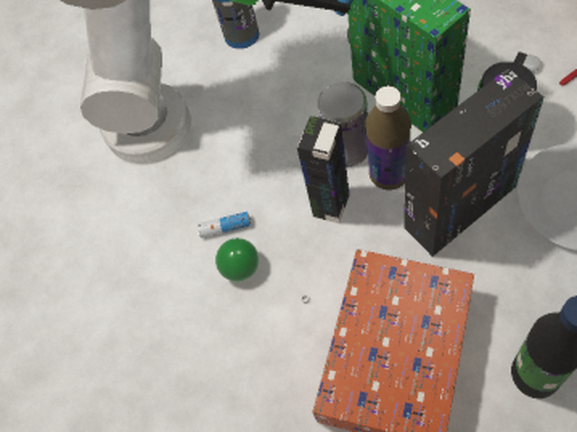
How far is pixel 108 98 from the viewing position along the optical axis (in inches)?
35.70

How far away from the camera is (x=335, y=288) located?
0.90 meters

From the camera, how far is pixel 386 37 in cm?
88.4

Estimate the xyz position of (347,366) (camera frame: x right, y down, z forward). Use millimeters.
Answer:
(69, 173, 795)

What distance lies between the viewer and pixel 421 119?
96.6 centimetres

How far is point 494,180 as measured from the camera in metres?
0.84

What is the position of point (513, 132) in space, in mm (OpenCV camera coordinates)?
(259, -96, 761)

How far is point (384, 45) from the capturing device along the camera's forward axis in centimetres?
90.2

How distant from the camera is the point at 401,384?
777 mm

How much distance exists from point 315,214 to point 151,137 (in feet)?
0.88

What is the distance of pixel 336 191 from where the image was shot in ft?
2.88

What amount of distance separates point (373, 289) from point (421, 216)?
0.11m

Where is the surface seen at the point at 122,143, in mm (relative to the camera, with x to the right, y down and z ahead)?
(-238, -106, 1013)

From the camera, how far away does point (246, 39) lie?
1.09m
